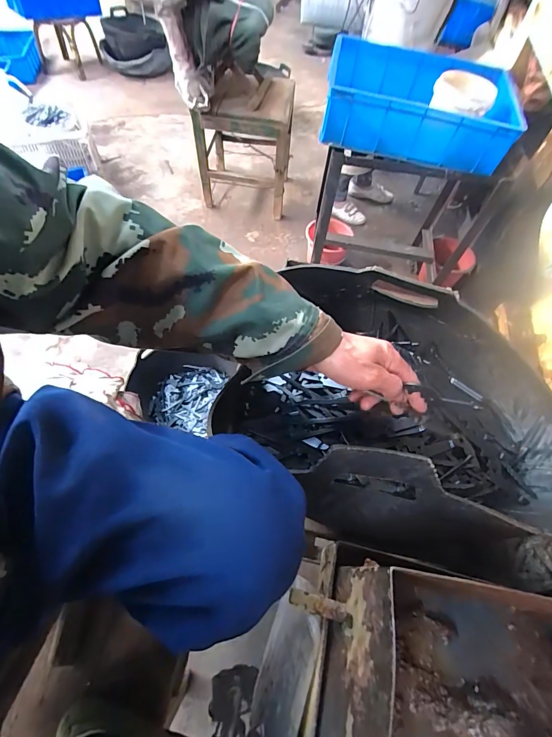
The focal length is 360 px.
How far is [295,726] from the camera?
1.085 feet

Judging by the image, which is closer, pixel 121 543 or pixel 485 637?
pixel 121 543

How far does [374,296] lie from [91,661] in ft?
2.355

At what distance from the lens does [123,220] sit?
11.45 inches

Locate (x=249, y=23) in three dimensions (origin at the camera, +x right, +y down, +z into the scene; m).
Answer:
(-0.098, -1.277, 1.335)

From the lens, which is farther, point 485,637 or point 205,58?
point 205,58

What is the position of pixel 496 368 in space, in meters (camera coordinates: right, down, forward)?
(0.310, 0.000, 0.506)

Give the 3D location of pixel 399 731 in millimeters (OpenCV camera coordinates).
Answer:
(125, 365, 363)

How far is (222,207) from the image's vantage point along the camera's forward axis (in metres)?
2.052

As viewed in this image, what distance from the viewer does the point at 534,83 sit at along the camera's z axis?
113.4cm

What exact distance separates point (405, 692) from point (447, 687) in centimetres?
5.2

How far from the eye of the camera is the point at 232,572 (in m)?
0.228

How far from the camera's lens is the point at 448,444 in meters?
0.442

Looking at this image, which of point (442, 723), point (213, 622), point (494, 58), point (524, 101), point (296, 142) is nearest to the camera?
point (213, 622)

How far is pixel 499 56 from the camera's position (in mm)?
1334

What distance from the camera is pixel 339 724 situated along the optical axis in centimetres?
29.4

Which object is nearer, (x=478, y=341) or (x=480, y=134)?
(x=478, y=341)

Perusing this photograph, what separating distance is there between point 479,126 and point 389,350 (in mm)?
923

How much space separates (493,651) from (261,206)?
1934 mm

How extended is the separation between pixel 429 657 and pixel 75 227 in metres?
0.540

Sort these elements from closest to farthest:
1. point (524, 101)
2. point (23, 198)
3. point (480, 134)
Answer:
point (23, 198) < point (480, 134) < point (524, 101)

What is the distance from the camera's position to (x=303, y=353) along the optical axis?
0.343 meters

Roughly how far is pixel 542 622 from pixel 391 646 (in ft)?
0.994
